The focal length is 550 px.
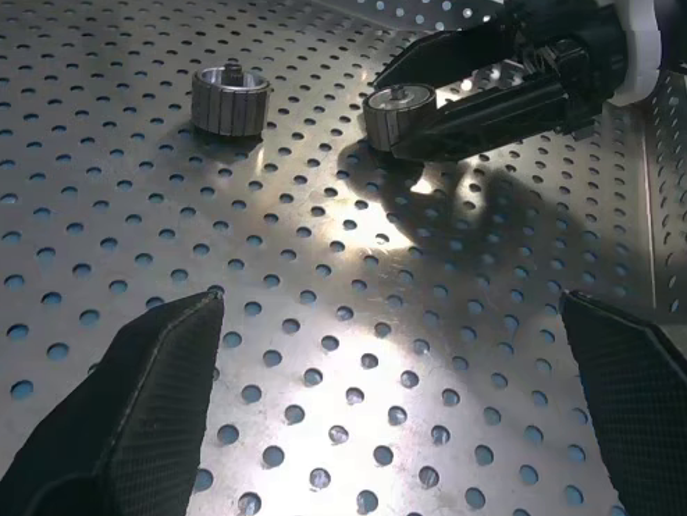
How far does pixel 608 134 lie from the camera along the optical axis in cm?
33.3

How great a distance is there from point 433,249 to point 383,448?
9.4 centimetres

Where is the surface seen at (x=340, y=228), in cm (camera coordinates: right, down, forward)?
(-0.2, -1.2, 23.1)

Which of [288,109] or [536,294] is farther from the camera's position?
[288,109]

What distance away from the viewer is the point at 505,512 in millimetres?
160

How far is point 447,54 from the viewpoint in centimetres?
28.2

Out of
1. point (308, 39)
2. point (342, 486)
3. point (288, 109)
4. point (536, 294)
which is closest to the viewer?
point (342, 486)

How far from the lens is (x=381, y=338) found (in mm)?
196

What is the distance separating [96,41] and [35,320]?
0.630 ft

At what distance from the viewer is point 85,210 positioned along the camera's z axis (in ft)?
0.691

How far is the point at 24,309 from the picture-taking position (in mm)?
175

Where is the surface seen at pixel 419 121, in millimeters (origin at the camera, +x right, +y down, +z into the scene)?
(35, -63, 253)

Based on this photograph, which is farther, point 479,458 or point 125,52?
point 125,52

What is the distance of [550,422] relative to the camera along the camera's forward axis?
0.185m

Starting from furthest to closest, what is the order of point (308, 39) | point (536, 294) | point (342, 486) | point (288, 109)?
1. point (308, 39)
2. point (288, 109)
3. point (536, 294)
4. point (342, 486)

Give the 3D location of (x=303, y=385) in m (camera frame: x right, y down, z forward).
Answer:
(-0.013, 0.041, 0.176)

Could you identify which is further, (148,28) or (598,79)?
(148,28)

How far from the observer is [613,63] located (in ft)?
0.760

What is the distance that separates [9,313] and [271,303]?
0.282 ft

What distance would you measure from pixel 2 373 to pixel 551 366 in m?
0.184

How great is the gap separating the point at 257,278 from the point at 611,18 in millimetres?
181

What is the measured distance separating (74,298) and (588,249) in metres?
0.217

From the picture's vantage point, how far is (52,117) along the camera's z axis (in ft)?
0.807
